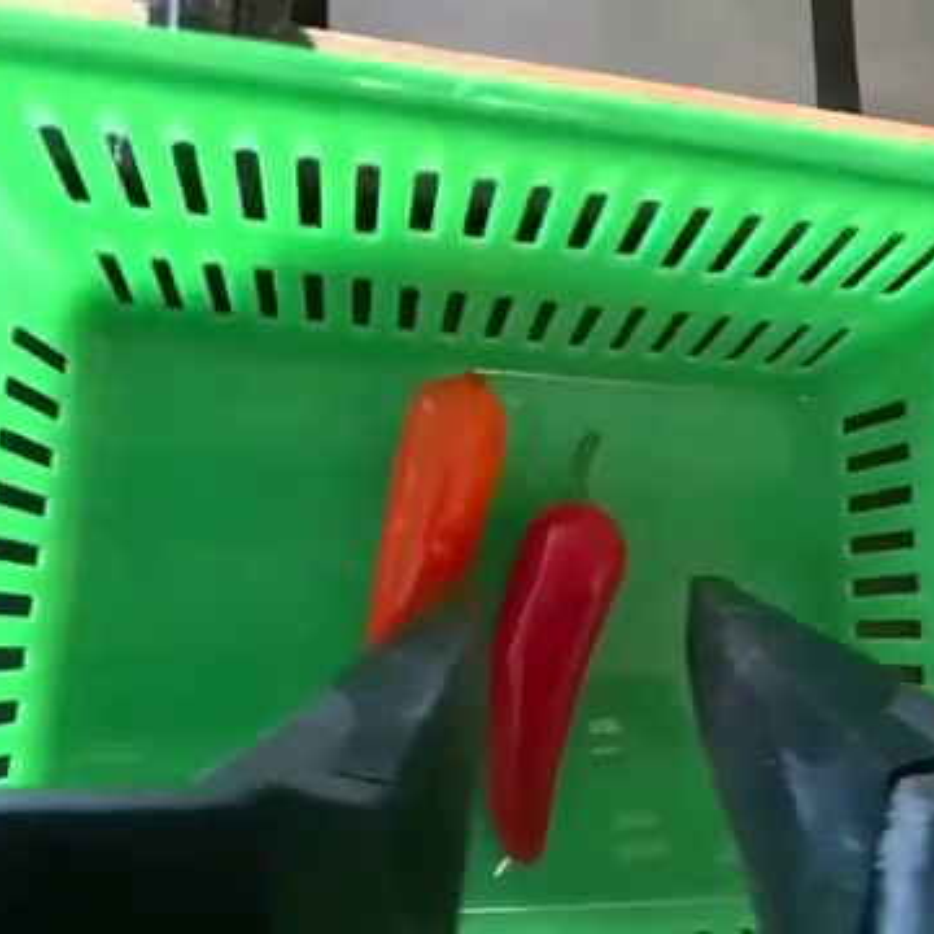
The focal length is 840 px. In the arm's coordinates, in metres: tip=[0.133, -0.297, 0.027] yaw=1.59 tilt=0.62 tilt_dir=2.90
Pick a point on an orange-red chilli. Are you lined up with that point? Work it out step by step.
Orange-red chilli: pixel (434, 507)
Where the gripper would land if lowered vertically: (571, 619)
Offset right in the picture ≈ -0.022 m
Offset up in the picture ≈ 0.016 m
Picture right, in the arm's axes = (cos(yaw), sin(yaw)) = (cos(1.59), sin(1.59)) = (-0.019, 1.000)
Picture up, in the arm's axes = (-sin(yaw), cos(yaw)) = (-1.000, -0.019)
Move = offset right × picture right + offset up × picture up = -0.022 × (-0.019, 1.000) + 0.016 × (-1.000, -0.019) = (-0.016, -0.022) m
New position = tip + move = (0.133, -0.297) + (-0.016, -0.022) = (0.117, -0.319) m
Length of the move = √((-0.016)² + (-0.022)²) = 0.027 m
Lined up (within 0.02 m)? 0.027 ≥ 0.02, so no
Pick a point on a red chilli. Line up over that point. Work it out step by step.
Red chilli: pixel (546, 662)
Where the gripper would land if lowered vertically: (571, 619)
Offset right in the picture ≈ -0.004 m
Offset up in the picture ≈ -0.006 m
Picture right, in the arm's axes = (cos(yaw), sin(yaw)) = (cos(1.59), sin(1.59)) = (-0.019, 1.000)
Picture up, in the arm's axes = (-sin(yaw), cos(yaw)) = (-1.000, -0.019)
Move = offset right × picture right + offset up × picture up = -0.004 × (-0.019, 1.000) + (-0.006) × (-1.000, -0.019) = (0.006, -0.004) m
New position = tip + move = (0.133, -0.297) + (0.006, -0.004) = (0.139, -0.301) m
Length of the move = √(0.006² + (-0.004)²) = 0.007 m
Already lined up (within 0.02 m)? 0.007 < 0.02, so yes
